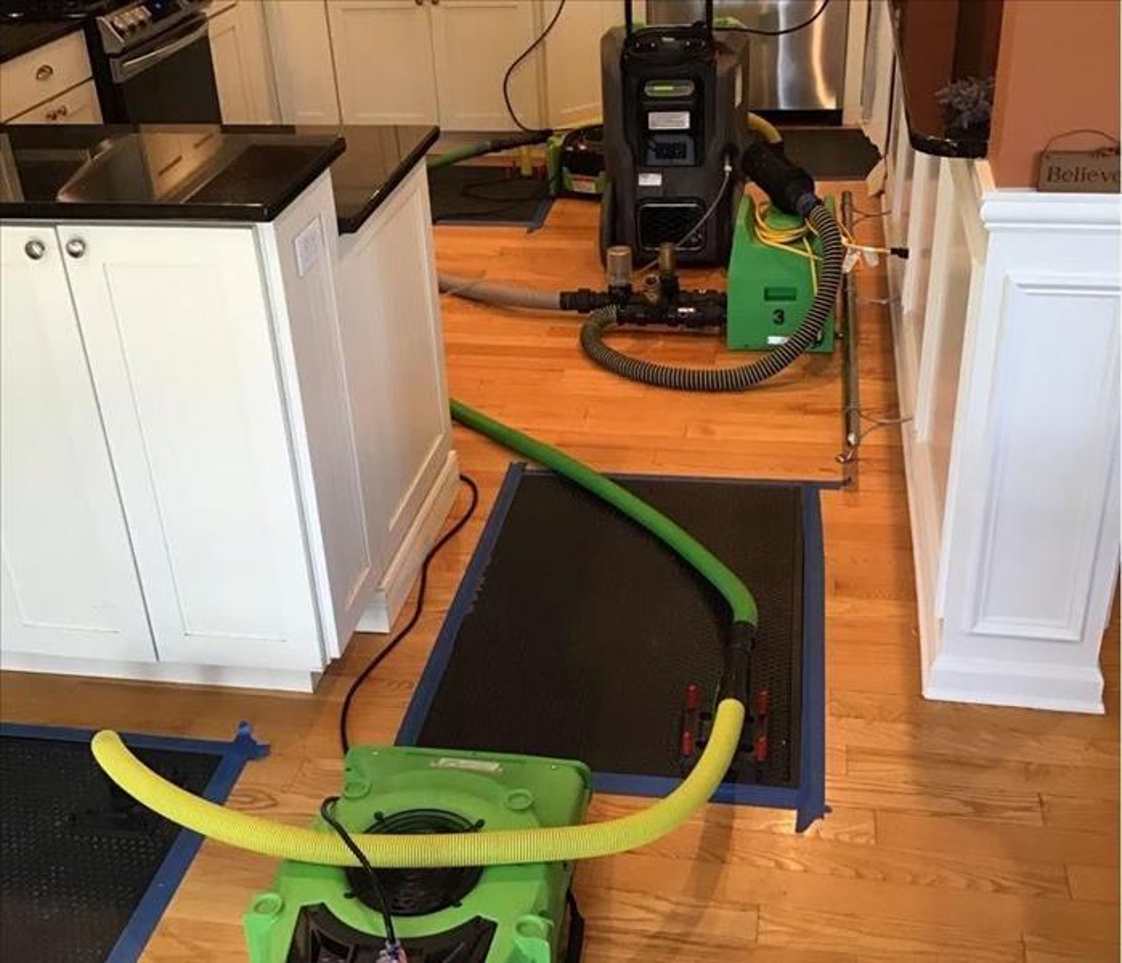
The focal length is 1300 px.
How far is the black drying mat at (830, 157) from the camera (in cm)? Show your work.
Endpoints: (788, 153), (880, 154)
True size ≈ 34.2 cm
Size in the image = sqrt((880 - 788)^2 + (154 - 153)^2) = 92 px
Depth = focal length * true size / size in the image = 1300 * 34.2 / 92 = 483.3 cm
